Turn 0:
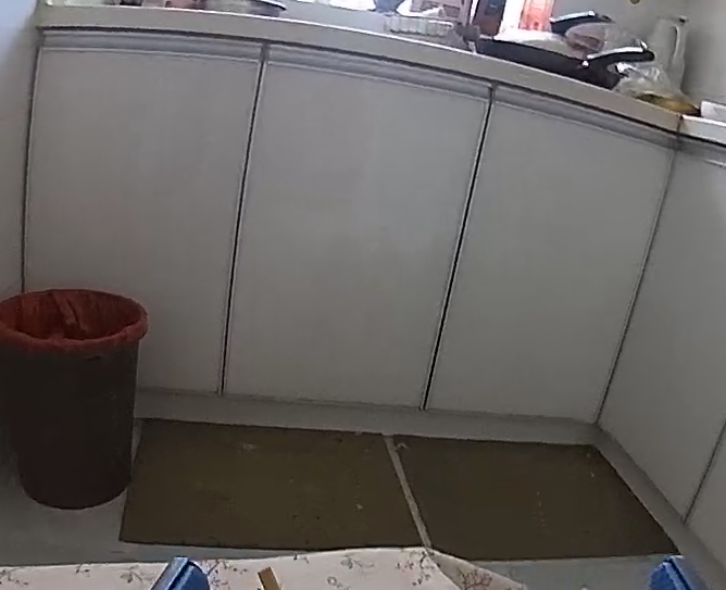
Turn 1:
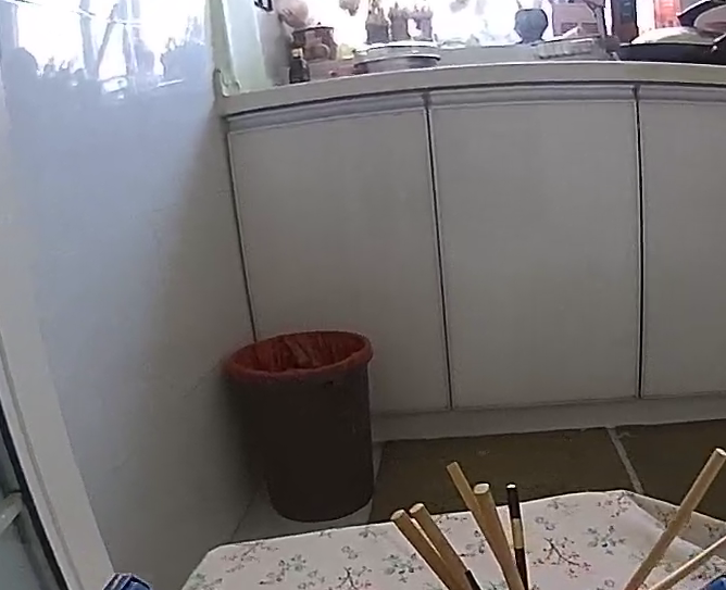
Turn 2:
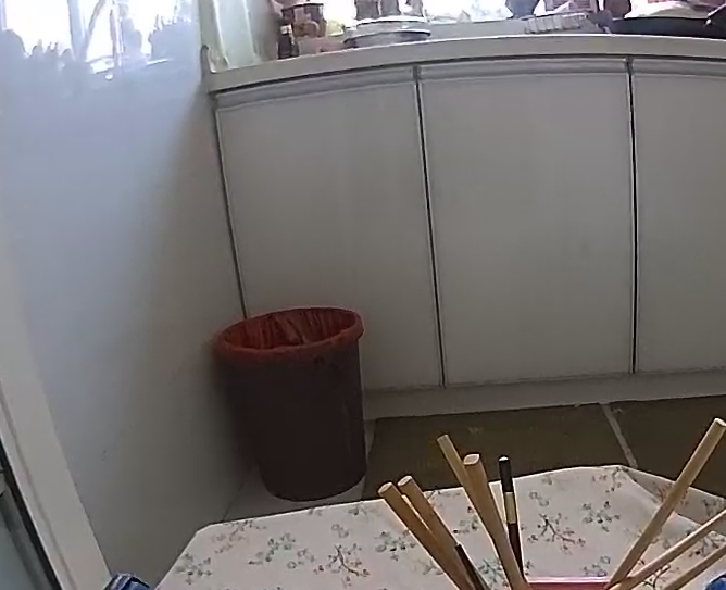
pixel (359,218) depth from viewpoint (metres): 1.30
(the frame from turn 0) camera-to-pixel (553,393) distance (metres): 1.37
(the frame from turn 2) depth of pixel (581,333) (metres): 1.31
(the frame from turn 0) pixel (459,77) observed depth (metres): 1.12
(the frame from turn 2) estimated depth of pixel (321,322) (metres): 1.29
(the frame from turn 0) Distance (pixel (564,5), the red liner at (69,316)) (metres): 1.41
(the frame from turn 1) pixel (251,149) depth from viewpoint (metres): 1.30
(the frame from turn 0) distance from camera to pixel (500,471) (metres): 1.30
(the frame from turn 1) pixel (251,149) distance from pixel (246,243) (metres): 0.19
